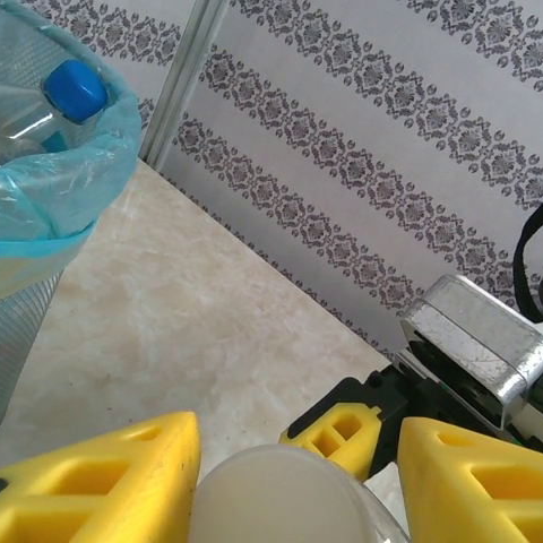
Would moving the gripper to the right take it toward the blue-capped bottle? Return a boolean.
False
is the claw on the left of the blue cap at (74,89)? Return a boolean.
False
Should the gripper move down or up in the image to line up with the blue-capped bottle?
up
